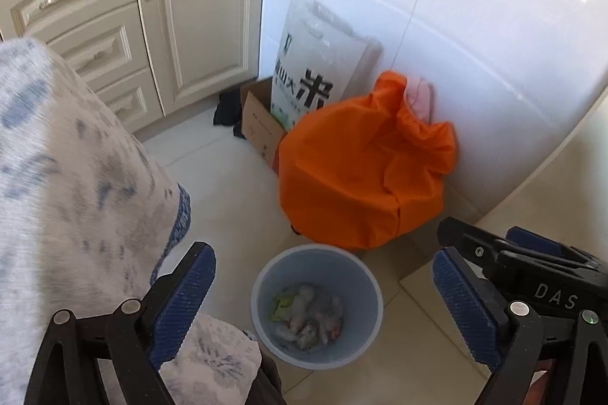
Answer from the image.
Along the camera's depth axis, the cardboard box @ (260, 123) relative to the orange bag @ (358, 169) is farther.
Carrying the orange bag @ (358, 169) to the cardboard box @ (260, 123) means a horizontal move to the left in the frame.
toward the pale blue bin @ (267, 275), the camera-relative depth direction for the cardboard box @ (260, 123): closer
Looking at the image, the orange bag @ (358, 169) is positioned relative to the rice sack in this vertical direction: down.
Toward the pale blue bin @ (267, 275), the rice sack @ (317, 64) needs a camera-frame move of 0.092 m to the left, 0.433 m down and 0.117 m back.
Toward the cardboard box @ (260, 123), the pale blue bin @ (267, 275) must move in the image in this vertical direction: up.
